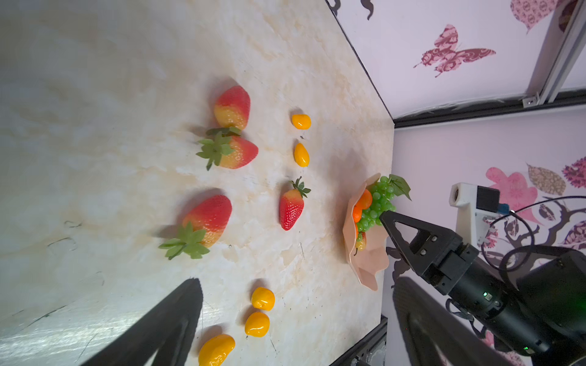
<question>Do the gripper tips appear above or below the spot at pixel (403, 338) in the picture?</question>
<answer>Above</answer>
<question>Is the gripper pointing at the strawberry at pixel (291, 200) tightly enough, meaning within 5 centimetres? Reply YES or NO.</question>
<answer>NO</answer>
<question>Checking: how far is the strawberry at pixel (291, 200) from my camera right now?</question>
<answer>About 30.6 centimetres</answer>
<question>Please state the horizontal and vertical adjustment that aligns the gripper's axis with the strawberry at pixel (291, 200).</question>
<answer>Left: 0.4 centimetres, then down: 8.1 centimetres</answer>
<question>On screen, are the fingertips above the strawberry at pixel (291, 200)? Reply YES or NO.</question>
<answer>NO</answer>
